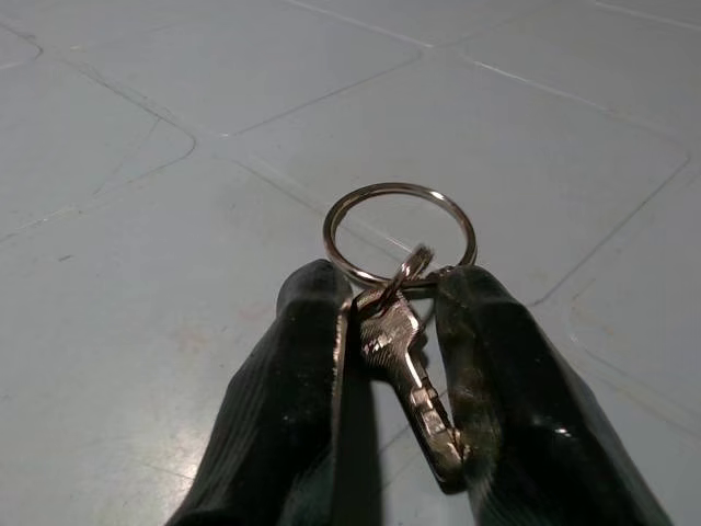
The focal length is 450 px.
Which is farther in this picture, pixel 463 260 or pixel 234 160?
pixel 234 160

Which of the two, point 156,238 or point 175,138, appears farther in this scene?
point 175,138

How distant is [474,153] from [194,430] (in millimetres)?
119

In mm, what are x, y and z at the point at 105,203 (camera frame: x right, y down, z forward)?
(-75, -17, 137)

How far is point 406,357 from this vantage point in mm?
93

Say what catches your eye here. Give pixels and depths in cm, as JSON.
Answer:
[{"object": "keys", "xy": [411, 362], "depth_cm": 9.2}]

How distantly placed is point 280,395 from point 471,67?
18.0 centimetres

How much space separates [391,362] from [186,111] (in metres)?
0.130

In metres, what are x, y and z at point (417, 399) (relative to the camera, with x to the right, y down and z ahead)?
(0.014, 0.028, 0.087)

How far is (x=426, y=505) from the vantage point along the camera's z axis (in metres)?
0.080

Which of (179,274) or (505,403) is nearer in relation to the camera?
(505,403)

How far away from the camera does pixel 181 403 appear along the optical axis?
9.3 cm

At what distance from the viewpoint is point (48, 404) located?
0.093 m

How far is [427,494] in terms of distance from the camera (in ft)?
0.266

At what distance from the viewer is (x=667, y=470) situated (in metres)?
0.084

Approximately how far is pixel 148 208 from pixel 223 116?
0.171 ft

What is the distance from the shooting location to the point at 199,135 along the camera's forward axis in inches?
6.28

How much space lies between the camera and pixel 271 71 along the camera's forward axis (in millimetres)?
191
